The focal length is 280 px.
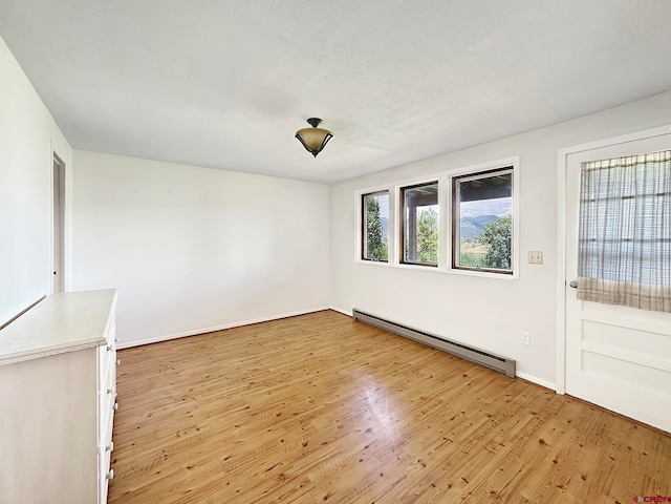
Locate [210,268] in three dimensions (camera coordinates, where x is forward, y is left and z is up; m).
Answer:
(4.25, 1.87, -0.24)

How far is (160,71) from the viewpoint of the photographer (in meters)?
1.78

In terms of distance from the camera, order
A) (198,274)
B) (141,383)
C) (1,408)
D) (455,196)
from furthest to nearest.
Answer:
(198,274) → (455,196) → (141,383) → (1,408)

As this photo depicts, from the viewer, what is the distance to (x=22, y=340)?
1.24 metres

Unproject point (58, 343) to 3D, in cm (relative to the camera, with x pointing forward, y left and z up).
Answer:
(120, 117, -39)

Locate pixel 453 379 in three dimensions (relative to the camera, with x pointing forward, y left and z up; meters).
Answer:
(2.81, -1.17, -1.26)

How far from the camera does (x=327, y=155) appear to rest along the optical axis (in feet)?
11.8

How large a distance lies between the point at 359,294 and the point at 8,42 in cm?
443

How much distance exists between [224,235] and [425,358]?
3.29 meters

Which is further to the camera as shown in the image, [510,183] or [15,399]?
[510,183]

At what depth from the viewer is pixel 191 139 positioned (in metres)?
2.97

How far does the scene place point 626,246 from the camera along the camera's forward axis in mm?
2217

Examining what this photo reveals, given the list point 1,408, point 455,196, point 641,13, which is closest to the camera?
point 1,408

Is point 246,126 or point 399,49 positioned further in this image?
point 246,126

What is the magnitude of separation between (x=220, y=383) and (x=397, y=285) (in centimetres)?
262

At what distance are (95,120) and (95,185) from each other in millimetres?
1270

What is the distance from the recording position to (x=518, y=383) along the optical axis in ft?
8.98

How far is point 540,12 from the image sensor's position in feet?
4.31

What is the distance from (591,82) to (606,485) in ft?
8.12

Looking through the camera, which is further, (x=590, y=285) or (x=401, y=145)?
(x=401, y=145)

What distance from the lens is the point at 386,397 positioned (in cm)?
251

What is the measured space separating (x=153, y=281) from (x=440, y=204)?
389cm

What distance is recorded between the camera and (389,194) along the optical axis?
430 centimetres
